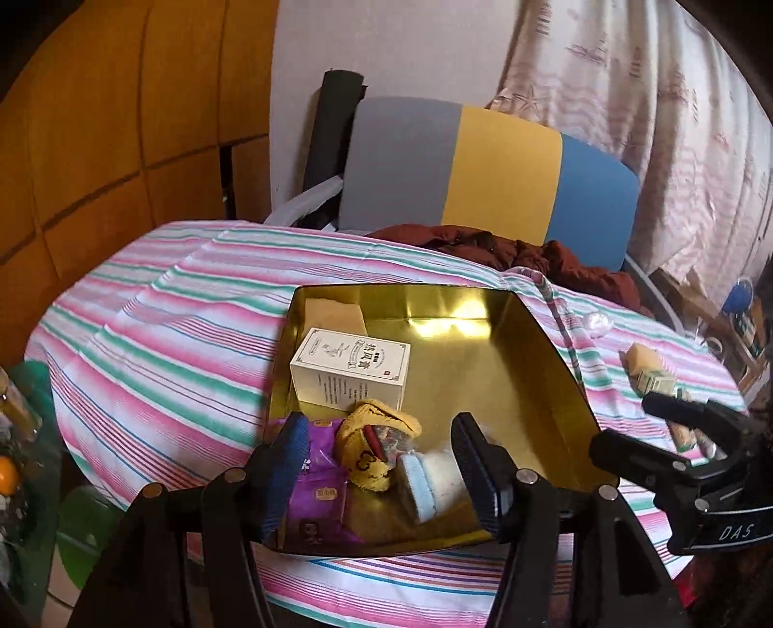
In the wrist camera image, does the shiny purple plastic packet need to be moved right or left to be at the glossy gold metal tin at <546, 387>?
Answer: right
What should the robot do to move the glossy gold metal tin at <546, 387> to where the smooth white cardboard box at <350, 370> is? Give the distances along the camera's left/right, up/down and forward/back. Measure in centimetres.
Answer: left: 20.6 cm / up: 2.8 cm / back: 4.8 cm
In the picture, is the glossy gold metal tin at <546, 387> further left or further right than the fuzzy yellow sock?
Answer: right
